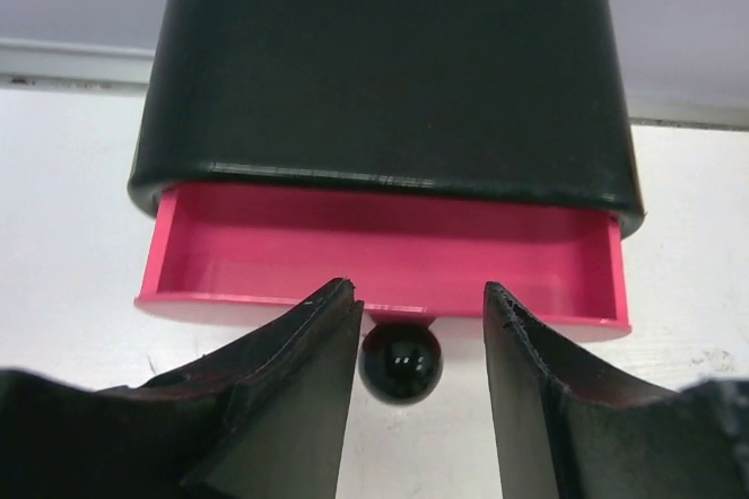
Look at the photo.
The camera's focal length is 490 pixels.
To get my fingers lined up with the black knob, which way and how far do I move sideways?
0.6 cm to the left.
